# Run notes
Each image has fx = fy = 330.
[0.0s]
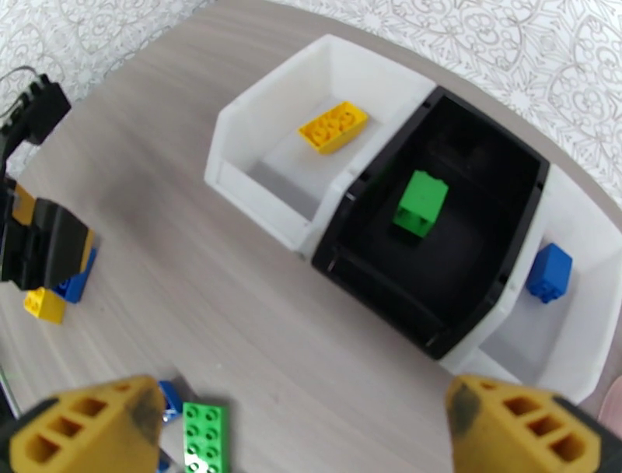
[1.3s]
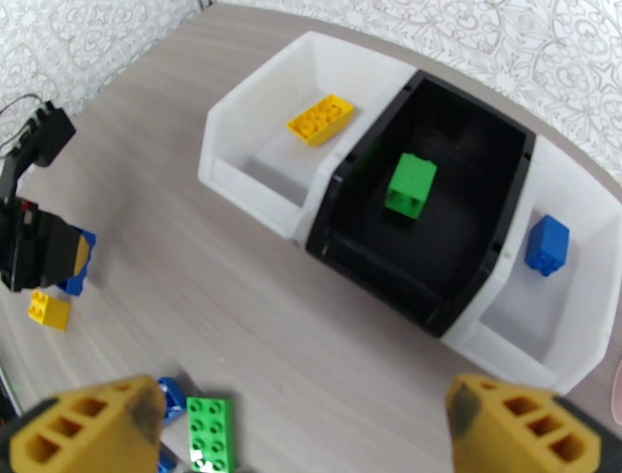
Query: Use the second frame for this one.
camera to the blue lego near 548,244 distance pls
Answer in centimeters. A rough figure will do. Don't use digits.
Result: Twenty-one centimetres.
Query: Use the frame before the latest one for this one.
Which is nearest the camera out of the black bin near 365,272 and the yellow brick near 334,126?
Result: The black bin.
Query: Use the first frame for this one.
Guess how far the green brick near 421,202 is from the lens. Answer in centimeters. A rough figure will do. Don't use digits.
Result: Twenty-five centimetres.
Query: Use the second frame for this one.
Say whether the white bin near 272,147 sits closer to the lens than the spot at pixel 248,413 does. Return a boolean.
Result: False
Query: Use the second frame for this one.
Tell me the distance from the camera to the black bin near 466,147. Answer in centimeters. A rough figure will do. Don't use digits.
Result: Twenty-seven centimetres.
